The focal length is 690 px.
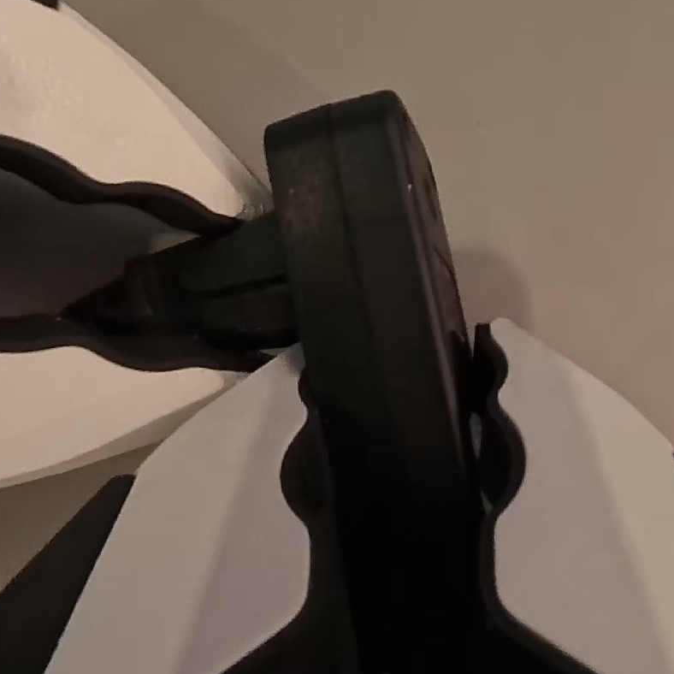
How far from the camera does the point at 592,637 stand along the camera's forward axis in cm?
6.6

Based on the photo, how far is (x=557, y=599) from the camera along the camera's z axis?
0.232 ft

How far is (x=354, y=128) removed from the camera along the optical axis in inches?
4.61

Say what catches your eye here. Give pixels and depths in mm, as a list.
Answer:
- plug (212, 276): 132 mm

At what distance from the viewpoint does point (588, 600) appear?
2.76 inches

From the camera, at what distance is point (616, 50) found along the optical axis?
0.549 ft

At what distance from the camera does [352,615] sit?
112mm

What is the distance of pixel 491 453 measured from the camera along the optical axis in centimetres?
10.2

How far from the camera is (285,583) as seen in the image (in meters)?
0.076
